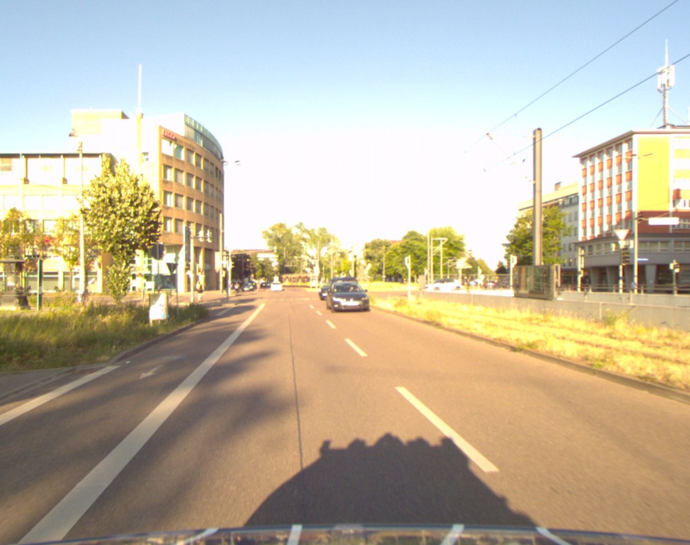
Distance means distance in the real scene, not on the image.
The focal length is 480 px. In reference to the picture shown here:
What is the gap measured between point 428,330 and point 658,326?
5806mm

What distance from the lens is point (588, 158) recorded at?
273 feet

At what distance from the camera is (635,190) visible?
236 ft

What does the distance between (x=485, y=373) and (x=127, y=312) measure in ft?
42.1

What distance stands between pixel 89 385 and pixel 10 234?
6536 cm

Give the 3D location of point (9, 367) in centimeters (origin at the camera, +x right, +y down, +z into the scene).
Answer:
(-670, 188, 876)

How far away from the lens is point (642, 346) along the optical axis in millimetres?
11499

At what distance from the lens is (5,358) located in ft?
29.3

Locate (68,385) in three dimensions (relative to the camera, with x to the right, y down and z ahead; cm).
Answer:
(-483, 196, 776)

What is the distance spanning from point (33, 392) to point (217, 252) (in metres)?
64.0

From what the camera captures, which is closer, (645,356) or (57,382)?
(57,382)

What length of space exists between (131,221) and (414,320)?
42.9 feet

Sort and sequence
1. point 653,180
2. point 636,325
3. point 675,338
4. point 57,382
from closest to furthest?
1. point 57,382
2. point 675,338
3. point 636,325
4. point 653,180

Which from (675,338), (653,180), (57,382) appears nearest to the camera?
(57,382)

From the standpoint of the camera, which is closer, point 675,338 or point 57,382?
point 57,382

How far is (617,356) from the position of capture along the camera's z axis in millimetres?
8779

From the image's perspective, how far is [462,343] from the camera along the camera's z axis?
483 inches

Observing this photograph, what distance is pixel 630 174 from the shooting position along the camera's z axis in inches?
2877

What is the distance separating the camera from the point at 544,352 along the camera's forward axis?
9447mm

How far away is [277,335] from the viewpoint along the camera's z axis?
14699mm

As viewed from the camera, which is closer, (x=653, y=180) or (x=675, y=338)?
(x=675, y=338)

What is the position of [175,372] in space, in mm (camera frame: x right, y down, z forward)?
(-3295, 1923, 8808)

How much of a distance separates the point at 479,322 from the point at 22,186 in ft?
232
